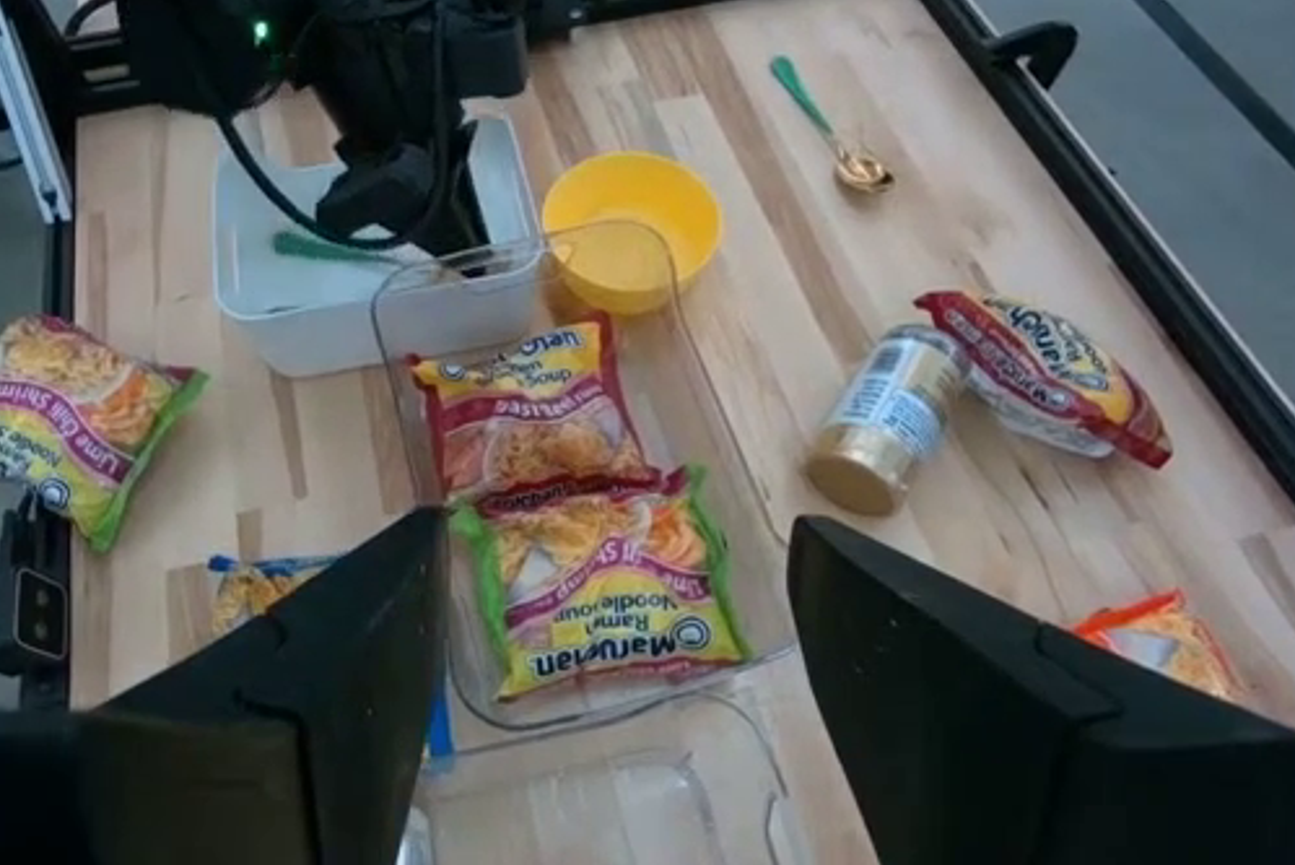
Q: Ranked by vertical place in the image, with rank 1 nearest the top edge, which of the packet at pixel (1067,398) or the green handle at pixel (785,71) has the lower-numbered rank?
A: the green handle
Q: Tap the packet at pixel (1067,398) on its left side, camera view. Does the packet at pixel (1067,398) end up closer or farther, relative to the green handle?
A: farther
Q: If we keep only the pixel columns to the right of the green handle's center, is the packet at pixel (1067,398)'s center kept?
A: yes
Q: To touch the green handle, would the camera have to travel farther than the packet at pixel (1067,398) is from it?
A: yes
